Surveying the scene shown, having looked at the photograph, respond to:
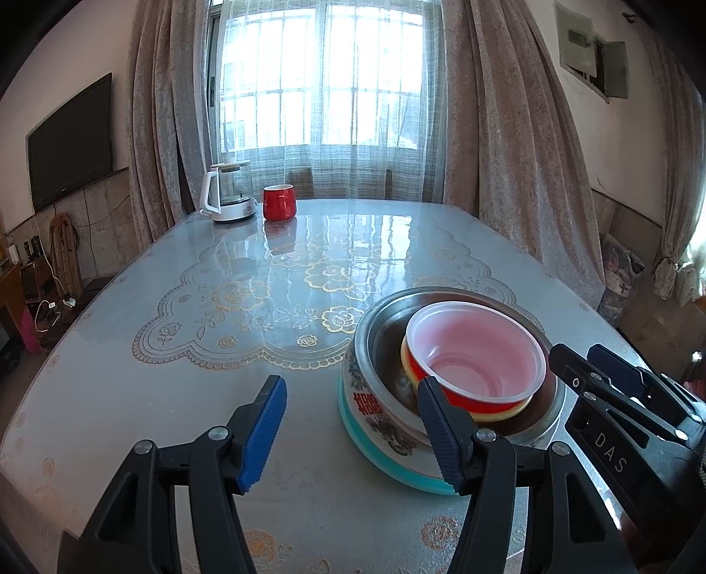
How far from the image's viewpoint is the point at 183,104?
2.303ft

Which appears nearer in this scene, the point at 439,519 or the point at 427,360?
the point at 439,519

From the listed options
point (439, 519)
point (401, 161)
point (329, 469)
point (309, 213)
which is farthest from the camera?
point (401, 161)

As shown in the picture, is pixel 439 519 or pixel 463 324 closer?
pixel 439 519

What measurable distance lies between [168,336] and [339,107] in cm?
111.9

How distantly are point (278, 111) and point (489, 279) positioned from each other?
3.655ft

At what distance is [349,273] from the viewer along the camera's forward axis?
17.09 inches

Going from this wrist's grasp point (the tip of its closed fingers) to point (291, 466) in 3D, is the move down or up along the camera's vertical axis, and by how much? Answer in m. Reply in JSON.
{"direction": "down", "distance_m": 0.085}

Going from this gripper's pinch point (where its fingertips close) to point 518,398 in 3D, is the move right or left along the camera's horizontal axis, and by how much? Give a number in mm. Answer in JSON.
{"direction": "right", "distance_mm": 106}

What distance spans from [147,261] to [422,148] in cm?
113.9

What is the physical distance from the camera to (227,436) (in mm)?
71

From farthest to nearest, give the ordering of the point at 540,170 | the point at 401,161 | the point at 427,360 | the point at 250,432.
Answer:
the point at 401,161 > the point at 540,170 > the point at 427,360 > the point at 250,432

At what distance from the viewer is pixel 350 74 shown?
0.847 meters

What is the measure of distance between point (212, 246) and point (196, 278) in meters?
0.153

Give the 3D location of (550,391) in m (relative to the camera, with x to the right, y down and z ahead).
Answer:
(0.148, 0.062, 0.155)

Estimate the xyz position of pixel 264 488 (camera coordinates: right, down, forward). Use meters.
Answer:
(-0.064, 0.132, 0.159)

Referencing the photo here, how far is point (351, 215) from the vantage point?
717mm

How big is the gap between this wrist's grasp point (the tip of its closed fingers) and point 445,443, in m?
0.062

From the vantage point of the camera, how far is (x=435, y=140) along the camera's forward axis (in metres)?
0.985

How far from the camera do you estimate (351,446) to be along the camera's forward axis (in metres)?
0.195

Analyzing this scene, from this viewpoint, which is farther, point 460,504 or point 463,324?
point 463,324

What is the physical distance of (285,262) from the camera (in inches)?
18.30

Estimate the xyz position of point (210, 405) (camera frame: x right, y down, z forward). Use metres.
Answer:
(-0.130, 0.090, 0.216)

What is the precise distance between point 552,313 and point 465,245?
27.4 centimetres

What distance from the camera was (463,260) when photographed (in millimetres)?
499

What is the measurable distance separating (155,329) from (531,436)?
1.362 ft

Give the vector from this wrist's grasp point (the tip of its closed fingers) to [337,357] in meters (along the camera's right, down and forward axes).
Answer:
(-0.013, 0.016, 0.148)
